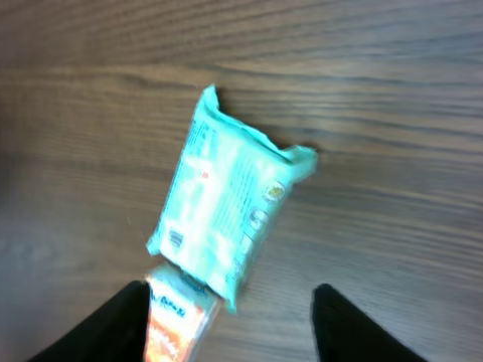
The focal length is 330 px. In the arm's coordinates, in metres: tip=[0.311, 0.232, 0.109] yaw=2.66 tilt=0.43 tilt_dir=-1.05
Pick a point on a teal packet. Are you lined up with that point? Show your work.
Teal packet: pixel (237, 175)
Going straight down, the gripper lands at: (302, 200)
Gap right in the picture ≈ -0.033 m
Gap up in the picture ≈ 0.019 m
Picture right, in the arm's axes = (cos(yaw), sin(yaw)) = (cos(2.66), sin(2.66)) = (-0.886, 0.463)
Picture up, in the arm's axes = (-sin(yaw), cos(yaw)) = (-0.463, -0.886)
Move = gap right × picture right + gap up × picture up = -0.033 × (-0.886, 0.463) + 0.019 × (-0.463, -0.886) = (0.020, -0.032) m
New position = tip + move = (0.311, 0.232) + (0.020, -0.032) = (0.331, 0.200) m
Length of the move = √(0.020² + (-0.032)²) = 0.038 m
Lined up (within 0.02 m)? 0.038 ≥ 0.02, so no
